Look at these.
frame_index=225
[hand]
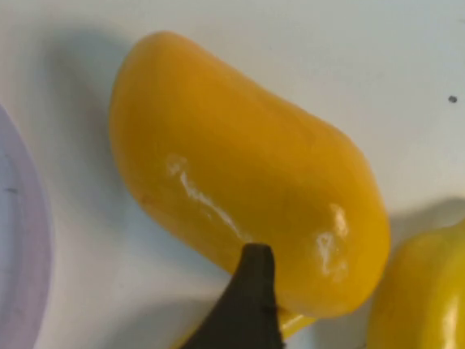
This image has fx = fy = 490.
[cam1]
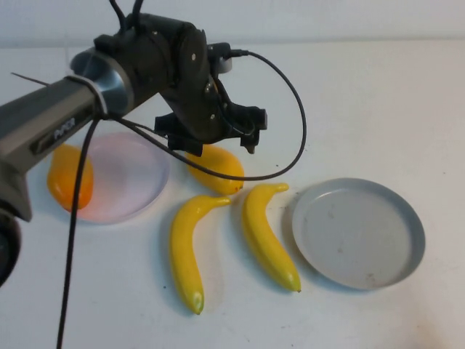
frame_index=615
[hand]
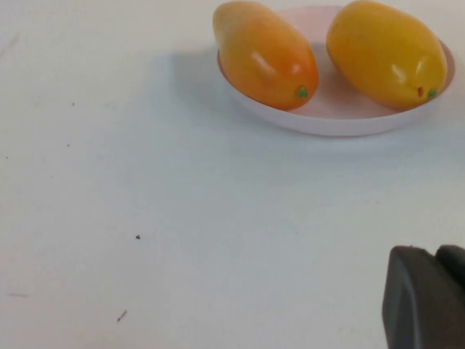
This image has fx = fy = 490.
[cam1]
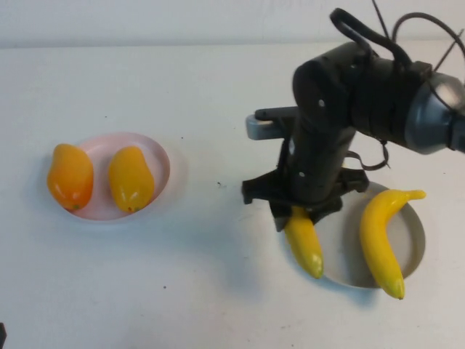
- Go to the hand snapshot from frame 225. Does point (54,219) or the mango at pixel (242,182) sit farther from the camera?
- My answer is point (54,219).
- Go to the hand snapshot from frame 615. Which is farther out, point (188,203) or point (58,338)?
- The farther one is point (188,203).
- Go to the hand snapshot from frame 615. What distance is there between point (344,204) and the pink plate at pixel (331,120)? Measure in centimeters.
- Around 6 centimetres.
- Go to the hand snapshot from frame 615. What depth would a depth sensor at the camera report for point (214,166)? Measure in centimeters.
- 33 centimetres.
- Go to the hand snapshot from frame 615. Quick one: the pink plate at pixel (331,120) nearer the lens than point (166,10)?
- yes
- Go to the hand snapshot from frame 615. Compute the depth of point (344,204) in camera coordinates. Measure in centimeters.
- 30 centimetres.
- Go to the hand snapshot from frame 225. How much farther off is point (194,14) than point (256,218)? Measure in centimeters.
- Point (194,14) is 5 centimetres farther back.
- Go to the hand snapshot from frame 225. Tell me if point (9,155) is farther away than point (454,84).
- no
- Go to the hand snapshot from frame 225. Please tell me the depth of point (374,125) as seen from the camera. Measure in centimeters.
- I'd estimate 23 centimetres.
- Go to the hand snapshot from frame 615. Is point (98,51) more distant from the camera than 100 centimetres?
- no
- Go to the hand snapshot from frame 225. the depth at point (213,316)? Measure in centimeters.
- Its depth is about 8 centimetres.
